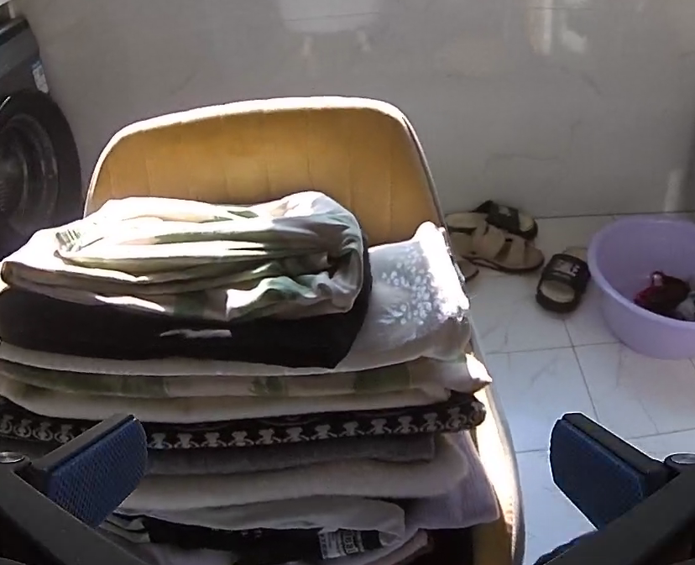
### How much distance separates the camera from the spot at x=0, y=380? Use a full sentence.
From where the picture was taken, the spot at x=0, y=380 is about 50.6 cm away.

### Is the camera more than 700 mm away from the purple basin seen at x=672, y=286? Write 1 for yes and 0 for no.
1

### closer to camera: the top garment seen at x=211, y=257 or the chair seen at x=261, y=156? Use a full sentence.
Measured from the camera, the closer of the top garment seen at x=211, y=257 and the chair seen at x=261, y=156 is the top garment.

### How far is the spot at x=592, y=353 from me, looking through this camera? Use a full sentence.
The spot at x=592, y=353 has a depth from the camera of 150.9 cm.

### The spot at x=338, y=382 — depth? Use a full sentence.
The camera is separated from the spot at x=338, y=382 by 49.4 cm.

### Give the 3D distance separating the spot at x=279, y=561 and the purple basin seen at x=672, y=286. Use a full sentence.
The direct distance between the spot at x=279, y=561 and the purple basin seen at x=672, y=286 works out to 151.0 cm.

